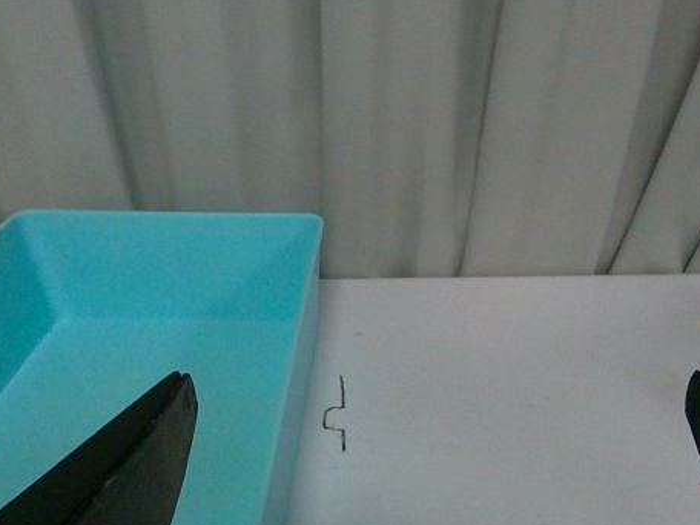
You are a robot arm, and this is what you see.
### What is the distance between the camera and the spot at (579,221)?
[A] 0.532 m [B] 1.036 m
[A]

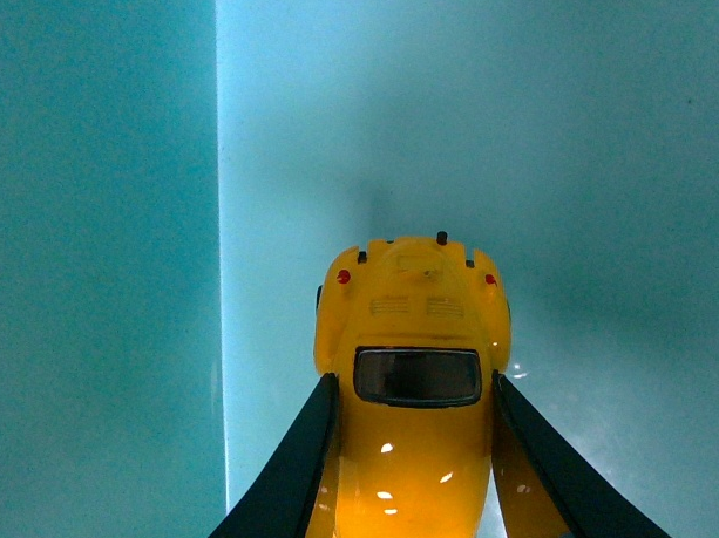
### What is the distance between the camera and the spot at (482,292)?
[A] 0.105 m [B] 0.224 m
[A]

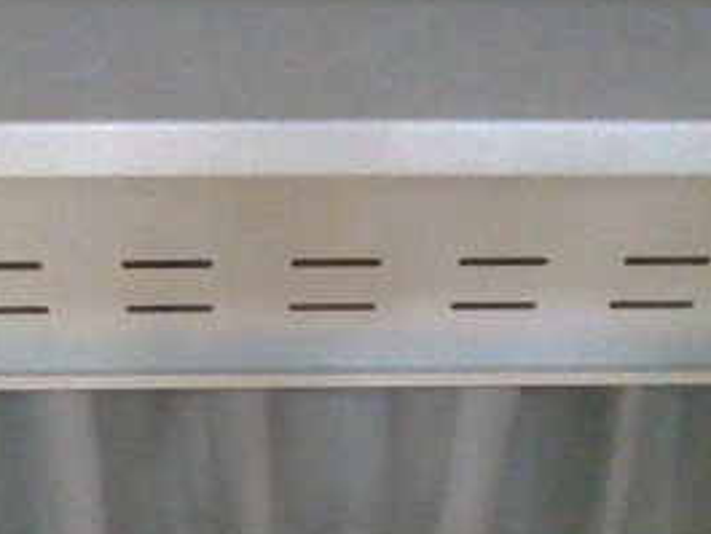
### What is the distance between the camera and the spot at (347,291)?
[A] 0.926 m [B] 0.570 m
[B]

